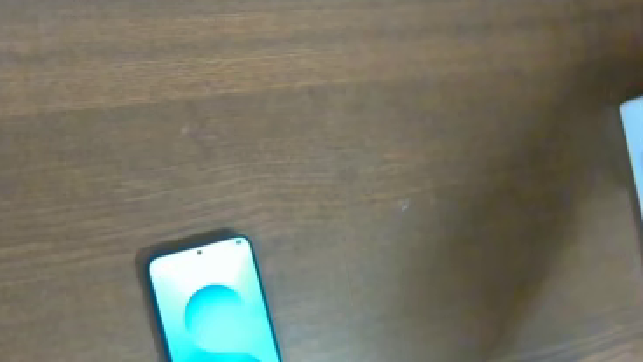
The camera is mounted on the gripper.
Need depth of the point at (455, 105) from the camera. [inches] Somewhere near 20.1 in.
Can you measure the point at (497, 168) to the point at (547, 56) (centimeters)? roughly 12.9 cm
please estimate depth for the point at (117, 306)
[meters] Roughly 0.352 m from the viewpoint.
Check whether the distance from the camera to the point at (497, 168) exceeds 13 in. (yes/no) yes
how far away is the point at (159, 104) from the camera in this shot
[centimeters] Around 39.2 cm.
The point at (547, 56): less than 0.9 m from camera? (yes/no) yes
